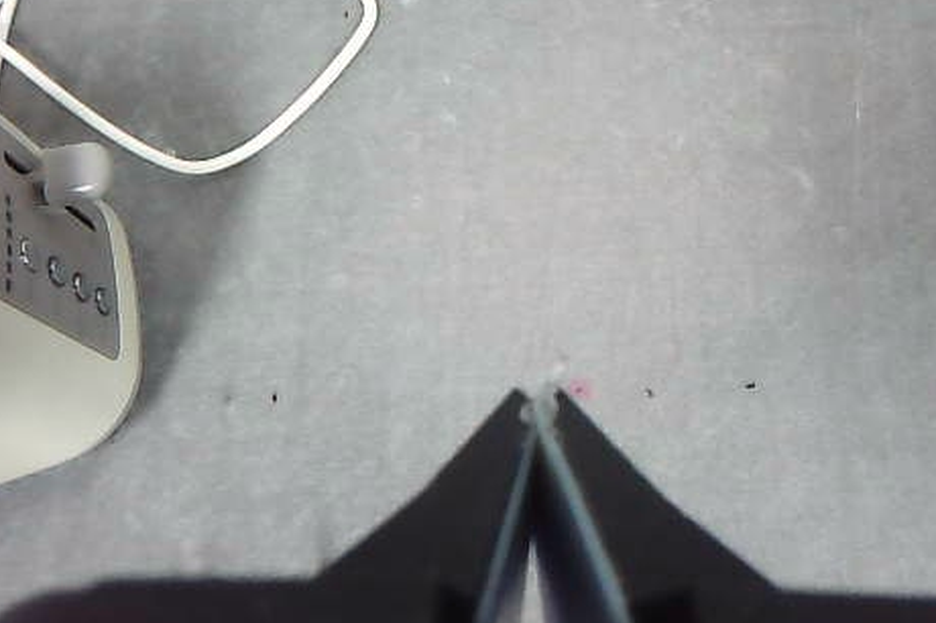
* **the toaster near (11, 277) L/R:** left
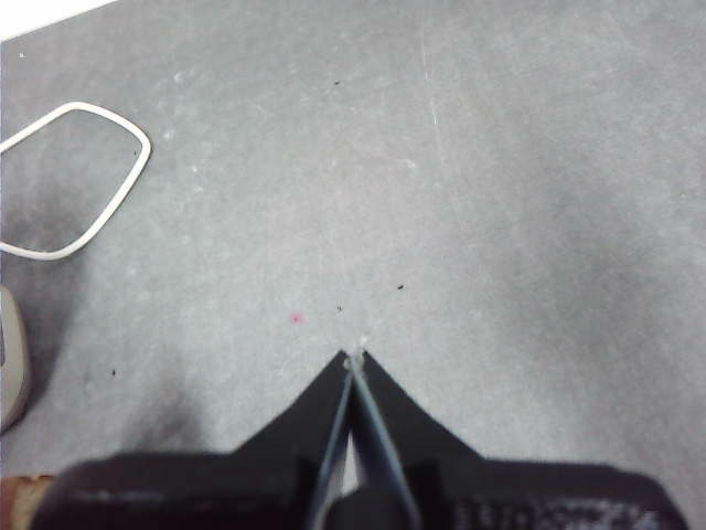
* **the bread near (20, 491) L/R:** left
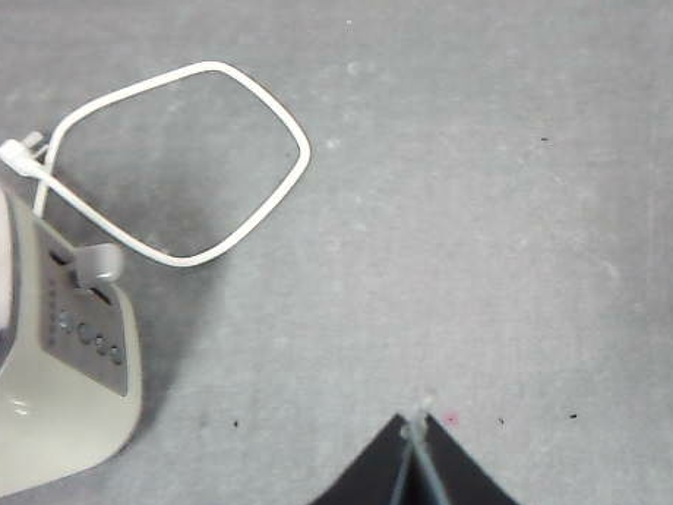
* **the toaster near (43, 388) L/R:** left
